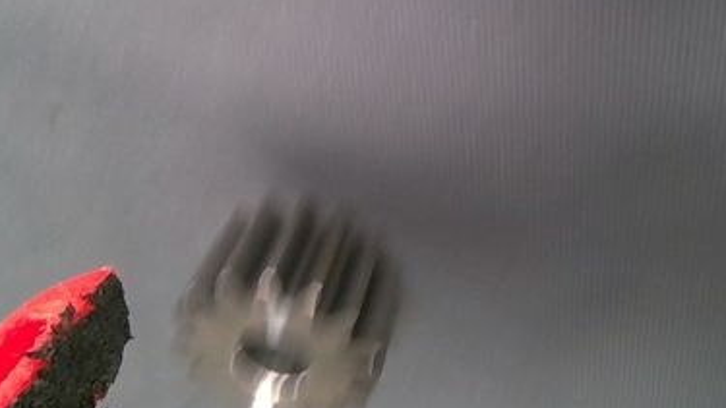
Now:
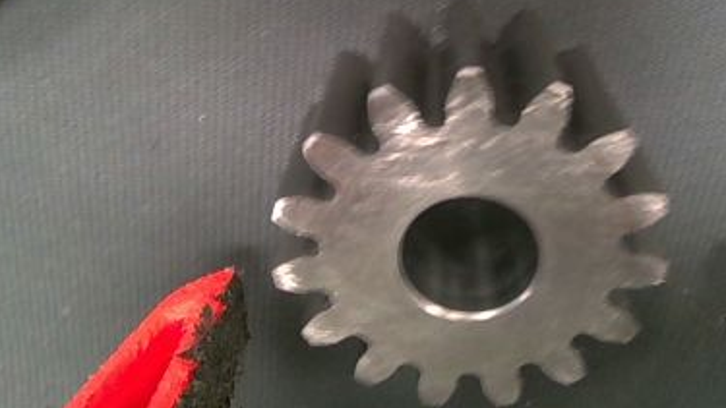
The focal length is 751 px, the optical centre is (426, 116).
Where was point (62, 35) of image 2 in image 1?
out of view
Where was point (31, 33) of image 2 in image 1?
out of view
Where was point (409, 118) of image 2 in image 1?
moved
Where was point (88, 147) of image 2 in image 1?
out of view
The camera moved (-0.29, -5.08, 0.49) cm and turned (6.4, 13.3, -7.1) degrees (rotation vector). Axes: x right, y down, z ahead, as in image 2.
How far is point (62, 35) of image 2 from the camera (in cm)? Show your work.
In image 1: out of view, so can't triangulate
Depth ≈ 9.5 cm
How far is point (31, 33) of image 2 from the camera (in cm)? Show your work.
In image 1: out of view, so can't triangulate
Depth ≈ 9.5 cm
